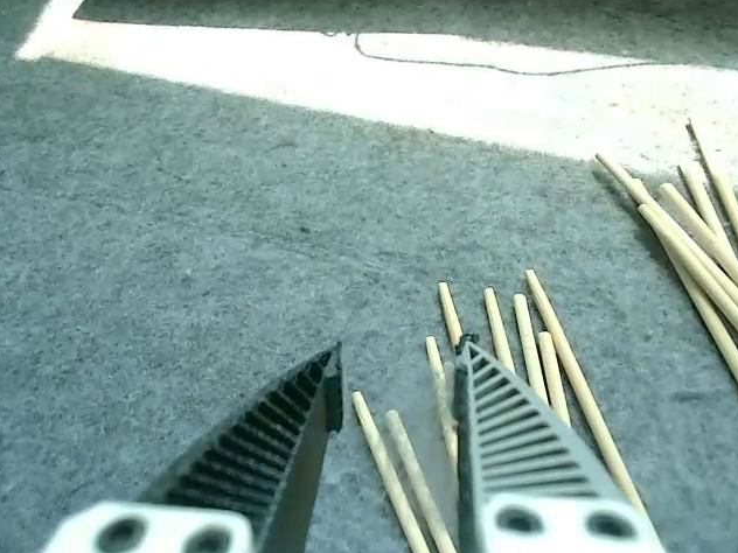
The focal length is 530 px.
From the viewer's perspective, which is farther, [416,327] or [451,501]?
[416,327]

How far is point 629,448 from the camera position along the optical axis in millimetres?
194

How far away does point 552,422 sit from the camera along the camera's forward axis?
96mm

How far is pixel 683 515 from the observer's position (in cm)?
18.0

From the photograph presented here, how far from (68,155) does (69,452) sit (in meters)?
0.170

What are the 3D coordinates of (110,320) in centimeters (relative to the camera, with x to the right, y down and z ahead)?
(-11.8, 2.0, 24.1)

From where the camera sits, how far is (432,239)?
9.87 inches

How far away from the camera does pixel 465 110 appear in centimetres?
29.4

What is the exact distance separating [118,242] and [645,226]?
0.252 m

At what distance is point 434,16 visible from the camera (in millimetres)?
341

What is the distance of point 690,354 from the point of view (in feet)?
0.688

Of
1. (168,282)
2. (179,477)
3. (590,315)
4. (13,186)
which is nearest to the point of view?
(179,477)

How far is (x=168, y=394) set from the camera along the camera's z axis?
0.727ft

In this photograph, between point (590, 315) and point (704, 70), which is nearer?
point (590, 315)

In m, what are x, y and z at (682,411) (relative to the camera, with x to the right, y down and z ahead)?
(0.118, 0.051, 0.199)

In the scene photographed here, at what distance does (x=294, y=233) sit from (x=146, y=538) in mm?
196

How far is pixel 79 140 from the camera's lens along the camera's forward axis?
303 mm

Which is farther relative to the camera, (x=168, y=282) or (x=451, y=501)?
(x=168, y=282)

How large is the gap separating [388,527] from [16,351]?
7.00 inches

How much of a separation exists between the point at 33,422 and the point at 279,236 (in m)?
0.131

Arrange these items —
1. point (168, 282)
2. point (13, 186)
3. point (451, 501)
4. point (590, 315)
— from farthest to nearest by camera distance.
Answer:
point (13, 186) > point (168, 282) > point (590, 315) > point (451, 501)

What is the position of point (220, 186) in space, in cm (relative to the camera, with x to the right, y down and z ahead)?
(-7.9, -4.8, 27.9)

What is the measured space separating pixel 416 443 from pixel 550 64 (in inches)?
9.15
